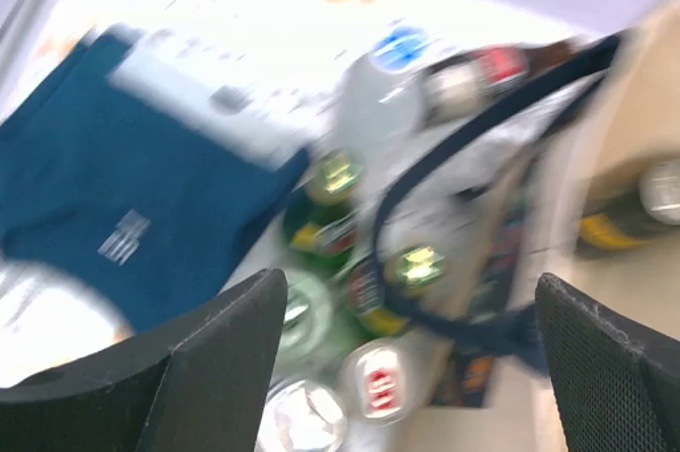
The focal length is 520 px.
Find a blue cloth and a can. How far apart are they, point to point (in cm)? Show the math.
Blue cloth: pixel (116, 194), depth: about 43.2 cm
Can: pixel (668, 197), depth: about 40.2 cm
Offset in the image plane: about 44.6 cm
Depth offset = 43.2 - 40.2 = 3.0 cm
Straight-line distance = sqrt(offset in the image plane^2 + depth offset^2) = sqrt(44.6^2 + 3.0^2) = 44.7 cm
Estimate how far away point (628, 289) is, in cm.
48.5
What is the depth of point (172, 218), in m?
0.438
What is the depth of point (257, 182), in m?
0.455
